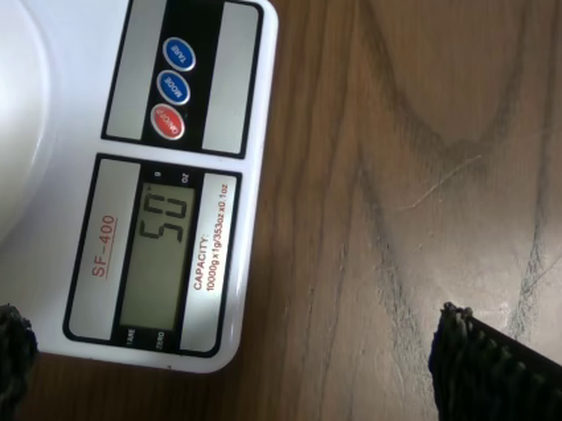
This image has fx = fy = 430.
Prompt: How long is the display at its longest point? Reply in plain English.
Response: The overall length of the display works out to 5.1cm.

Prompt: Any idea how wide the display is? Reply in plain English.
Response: The display has a width of 1.9cm.

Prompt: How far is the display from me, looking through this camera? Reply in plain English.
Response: The z-distance from the camera to the display is 16.0cm.

